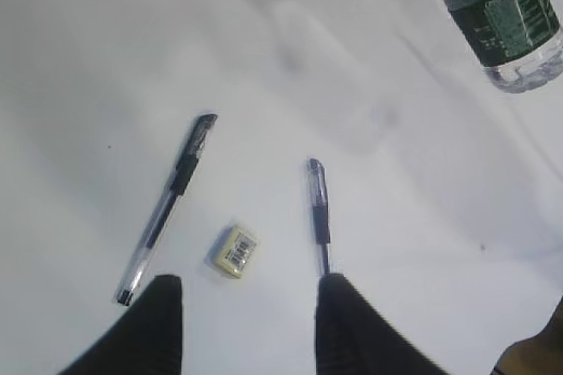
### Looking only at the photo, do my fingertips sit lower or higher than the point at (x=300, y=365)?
higher

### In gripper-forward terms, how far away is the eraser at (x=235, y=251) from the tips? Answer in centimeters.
22.6

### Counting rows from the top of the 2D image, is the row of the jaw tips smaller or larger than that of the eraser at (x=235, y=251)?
larger

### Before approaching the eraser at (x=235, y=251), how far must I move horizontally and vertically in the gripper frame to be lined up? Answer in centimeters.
left by 0.7 / down by 11.2

